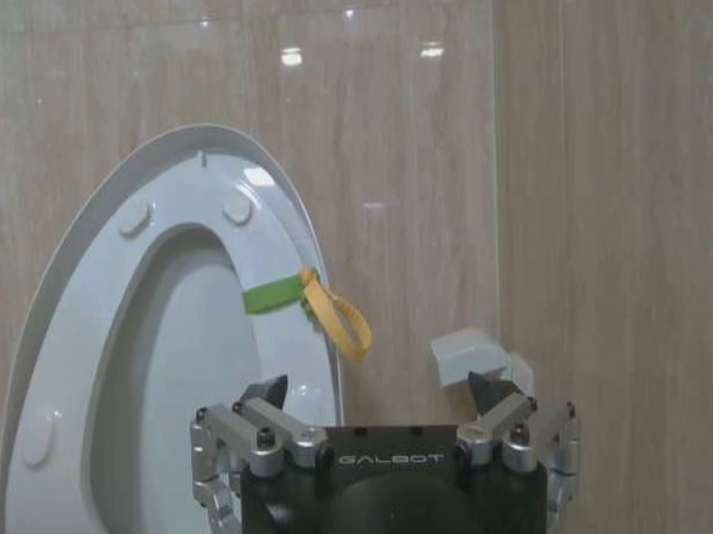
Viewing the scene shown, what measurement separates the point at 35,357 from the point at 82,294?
0.07 m

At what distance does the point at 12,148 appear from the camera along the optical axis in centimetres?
78.9

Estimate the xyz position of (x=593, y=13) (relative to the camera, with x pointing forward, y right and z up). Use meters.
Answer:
(0.450, 0.285, 0.229)

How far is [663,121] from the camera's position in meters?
0.35

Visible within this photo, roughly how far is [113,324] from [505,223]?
634mm

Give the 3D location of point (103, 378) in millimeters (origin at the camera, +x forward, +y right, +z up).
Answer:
(443, -293, -97)

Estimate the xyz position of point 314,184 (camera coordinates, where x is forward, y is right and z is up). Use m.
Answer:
(0.752, -0.082, 0.122)

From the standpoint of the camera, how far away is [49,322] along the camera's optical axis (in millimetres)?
448

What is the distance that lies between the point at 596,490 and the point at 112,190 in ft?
2.20

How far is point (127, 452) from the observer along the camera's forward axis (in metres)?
0.47

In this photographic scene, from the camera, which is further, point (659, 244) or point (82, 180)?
point (82, 180)

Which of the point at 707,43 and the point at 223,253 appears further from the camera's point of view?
the point at 223,253

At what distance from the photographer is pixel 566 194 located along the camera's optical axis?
0.51 m

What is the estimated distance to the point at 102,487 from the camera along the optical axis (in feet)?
1.45

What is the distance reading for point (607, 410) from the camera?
431 mm

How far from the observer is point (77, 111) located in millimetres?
779

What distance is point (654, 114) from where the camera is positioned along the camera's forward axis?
0.36 m

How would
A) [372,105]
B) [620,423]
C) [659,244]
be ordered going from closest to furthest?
[659,244], [620,423], [372,105]

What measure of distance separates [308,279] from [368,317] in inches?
14.28

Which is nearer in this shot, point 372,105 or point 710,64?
point 710,64

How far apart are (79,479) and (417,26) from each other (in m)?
0.75

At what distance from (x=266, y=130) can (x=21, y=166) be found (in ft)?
1.67

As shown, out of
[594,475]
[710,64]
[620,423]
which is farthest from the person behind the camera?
[594,475]
